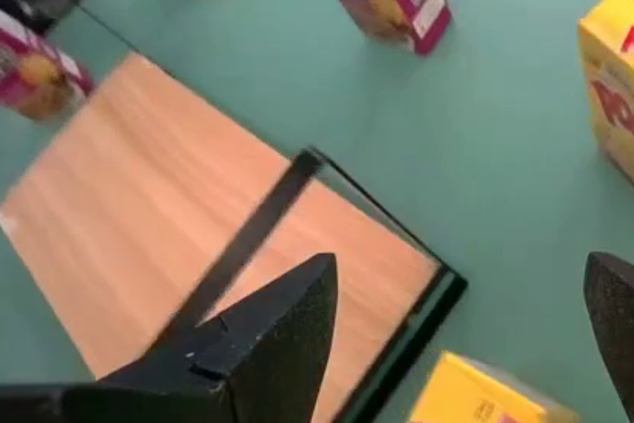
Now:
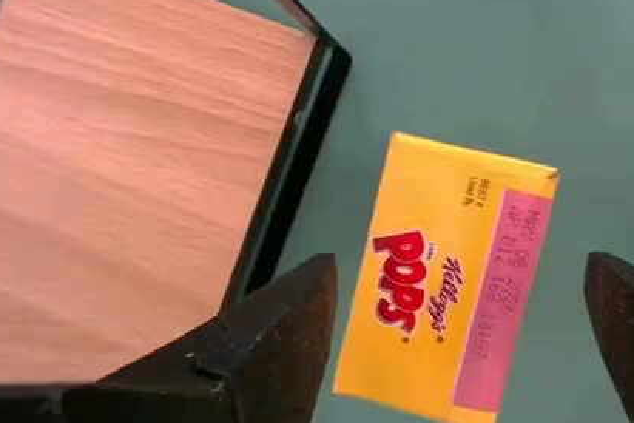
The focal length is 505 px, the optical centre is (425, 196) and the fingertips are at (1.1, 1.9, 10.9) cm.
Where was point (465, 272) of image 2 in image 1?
out of view
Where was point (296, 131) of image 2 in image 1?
[409, 329]
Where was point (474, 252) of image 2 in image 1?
out of view
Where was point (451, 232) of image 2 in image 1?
out of view
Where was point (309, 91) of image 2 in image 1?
[425, 302]
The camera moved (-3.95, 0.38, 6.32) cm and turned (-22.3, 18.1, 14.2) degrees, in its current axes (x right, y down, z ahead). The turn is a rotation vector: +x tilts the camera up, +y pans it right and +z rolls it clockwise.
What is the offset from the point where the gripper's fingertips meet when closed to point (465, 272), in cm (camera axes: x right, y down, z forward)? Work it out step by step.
In image 1: out of view, so can't triangulate
Estimated depth ≈ 12.1 cm
Right of the camera = (x − centre x) × depth ÷ focal length = (465 − 425) × 12.1 ÷ 505 = 1.0 cm
Down from the camera = (y − centre y) × depth ÷ focal length = (272 − 196) × 12.1 ÷ 505 = 1.8 cm
From the fingertips = (right, down, depth) − fingertips = (1.0, 1.8, 12.1) − (1.1, 1.9, 10.9) = (-0.1, -0.1, 1.2) cm
Is that point where the fingertips would close? maybe
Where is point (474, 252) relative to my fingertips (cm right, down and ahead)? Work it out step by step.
In image 1: out of view, so can't triangulate
Estimated depth ≈ 12.1 cm
Right of the camera = (x − centre x) × depth ÷ focal length = (474 − 425) × 12.1 ÷ 505 = 1.2 cm
Down from the camera = (y − centre y) × depth ÷ focal length = (252 − 196) × 12.1 ÷ 505 = 1.3 cm
From the fingertips = (right, down, depth) − fingertips = (1.2, 1.3, 12.1) − (1.1, 1.9, 10.9) = (0.1, -0.6, 1.2) cm
Is that point where the fingertips would close? maybe
